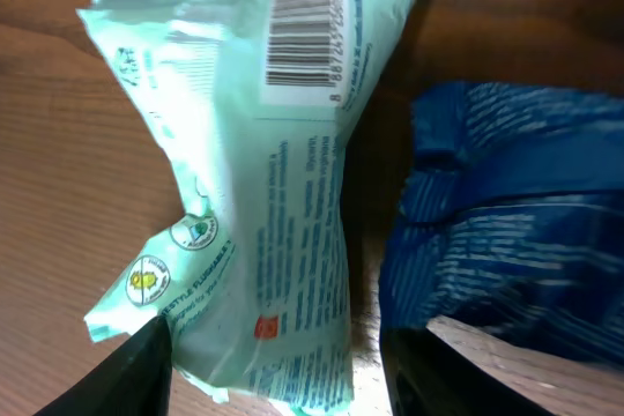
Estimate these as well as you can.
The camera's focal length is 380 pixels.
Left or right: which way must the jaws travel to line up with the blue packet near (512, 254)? right
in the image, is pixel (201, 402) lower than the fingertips Yes
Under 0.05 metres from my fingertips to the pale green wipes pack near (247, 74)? No
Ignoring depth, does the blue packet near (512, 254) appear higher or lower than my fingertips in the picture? Higher
